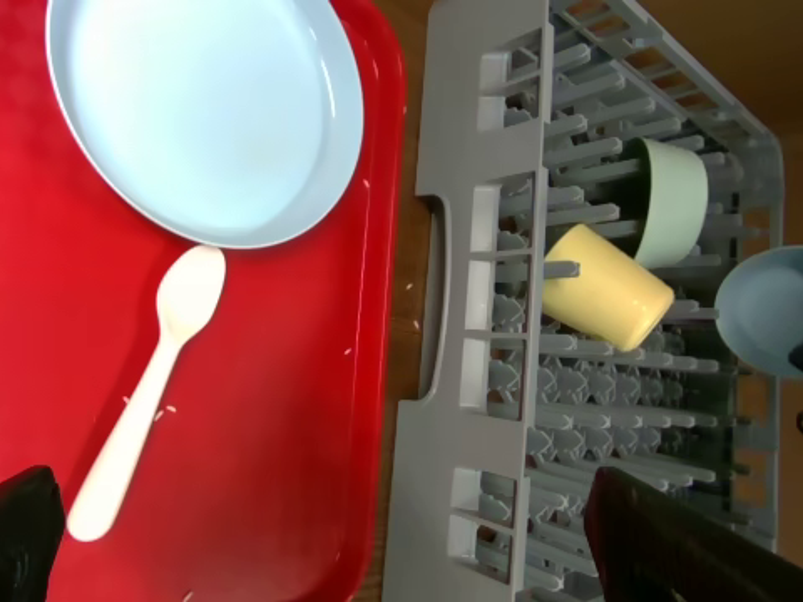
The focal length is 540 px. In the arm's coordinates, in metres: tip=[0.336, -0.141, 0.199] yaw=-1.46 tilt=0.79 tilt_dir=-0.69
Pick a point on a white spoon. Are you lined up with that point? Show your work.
White spoon: at (191, 285)
Spot straight below the gripper: (76, 389)
Error right in the picture ~ 0.053 m
Error up in the picture ~ 0.054 m
Picture right, in the arm's axes = (cos(yaw), sin(yaw)) = (cos(-1.46), sin(-1.46)) = (0.111, -0.994)
Picture up, in the arm's axes = (-sin(yaw), cos(yaw)) = (0.994, 0.111)
Move = error right * picture right + error up * picture up = 0.053 * (0.111, -0.994) + 0.054 * (0.994, 0.111) = (0.060, -0.047) m
Target = tip + move = (0.336, -0.141) + (0.060, -0.047) = (0.396, -0.188) m
Distance to move = sqrt(0.060**2 + (-0.047)**2) = 0.076 m
Lined up (within 0.02 m)? 0.076 >= 0.02, so no
